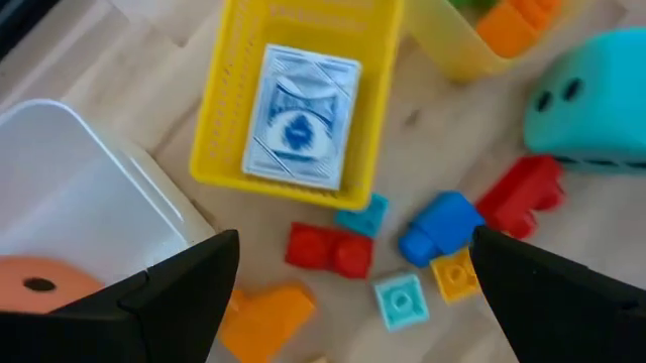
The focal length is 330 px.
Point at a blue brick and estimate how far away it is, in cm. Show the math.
Location: (438, 224)
Edge pixels: (407, 261), (470, 203)
Size in pixels = sqrt((470 - 407)^2 + (261 - 203)^2) = 86 px
Actual size ≈ 6.2 cm
Distance = focal length * actual size / size in pixels = 330 * 6.2 / 86 = 23.8 cm
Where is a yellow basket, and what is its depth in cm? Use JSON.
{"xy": [227, 120], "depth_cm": 22.5}
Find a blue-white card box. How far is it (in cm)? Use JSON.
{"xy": [301, 117], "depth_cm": 22.3}
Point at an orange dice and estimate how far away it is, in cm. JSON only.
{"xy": [41, 284], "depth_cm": 20.4}
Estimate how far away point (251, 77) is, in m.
0.253
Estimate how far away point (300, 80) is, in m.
0.224
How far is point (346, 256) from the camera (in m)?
0.222
